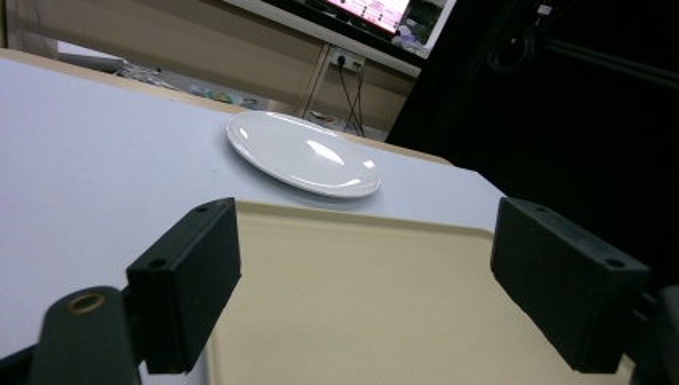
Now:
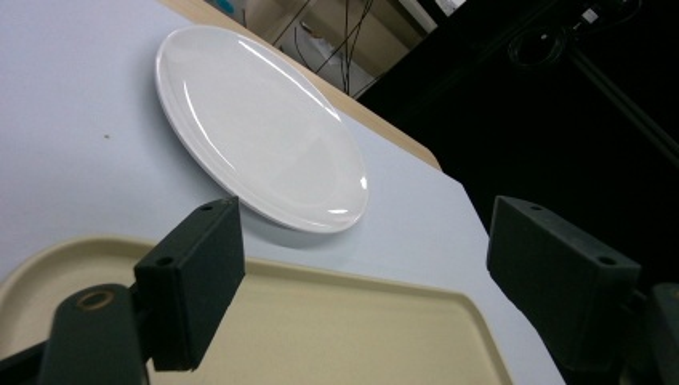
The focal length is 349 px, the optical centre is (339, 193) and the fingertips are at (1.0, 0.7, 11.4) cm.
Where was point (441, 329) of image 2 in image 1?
[468, 253]
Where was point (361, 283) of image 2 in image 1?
[390, 221]
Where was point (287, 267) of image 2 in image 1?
[338, 212]
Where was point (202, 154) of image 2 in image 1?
[270, 169]
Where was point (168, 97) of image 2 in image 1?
[239, 146]
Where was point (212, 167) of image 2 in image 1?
[276, 173]
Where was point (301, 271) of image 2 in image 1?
[344, 213]
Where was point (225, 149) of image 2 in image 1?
[280, 167]
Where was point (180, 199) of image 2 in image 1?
[263, 192]
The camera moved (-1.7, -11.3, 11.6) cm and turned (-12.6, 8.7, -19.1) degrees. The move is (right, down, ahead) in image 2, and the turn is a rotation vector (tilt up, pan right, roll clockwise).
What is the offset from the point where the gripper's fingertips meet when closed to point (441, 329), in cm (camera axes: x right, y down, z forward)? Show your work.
Match in image 1: (468, 253)
Lens distortion: small
With the camera's turn undone = (468, 253) rotated by (12.6, -8.7, 19.1) degrees = (397, 204)
Disparity in y = 204 - 329 = -125 px
Pixels from centre = 204 - 193 = 11 px
Depth = (focal length * move down - pixels from centre * move ahead) / disparity = (349 * (-11.3) - 11 * 11.6) / (-125) = (-3943.7 - 127.6) / (-125) = -4071.3 / (-125) = 32.6 cm
Right of the camera = (x - centre x) * depth / focal length = (441 - 339) * 32.6 / 349 = 9.5 cm
Down from the camera = (y - centre y) * depth / focal length = (329 - 193) * 32.6 / 349 = 12.7 cm
Offset = (right, down, depth) - fingertips = (9.5, 12.7, 32.6) - (1.0, 0.7, 11.4) = (8.5, 12.0, 21.2) cm
Is that point where the fingertips would close? no
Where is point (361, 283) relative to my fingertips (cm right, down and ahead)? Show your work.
Match in image 1: (390, 221)
Lens distortion: small
With the camera's turn undone = (390, 221) rotated by (12.6, -8.7, 19.1) degrees = (338, 152)
Disparity in y = 152 - 283 = -131 px
Pixels from centre = 152 - 193 = -41 px
Depth = (focal length * move down - pixels from centre * move ahead) / disparity = (349 * (-11.3) - (-41) * 11.6) / (-131) = (-3943.7 - (-475.6)) / (-131) = -3468.1 / (-131) = 26.5 cm
Right of the camera = (x - centre x) * depth / focal length = (361 - 339) * 26.5 / 349 = 1.7 cm
Down from the camera = (y - centre y) * depth / focal length = (283 - 193) * 26.5 / 349 = 6.8 cm
Offset = (right, down, depth) - fingertips = (1.7, 6.8, 26.5) - (1.0, 0.7, 11.4) = (0.7, 6.1, 15.1) cm
Is that point where the fingertips would close? no
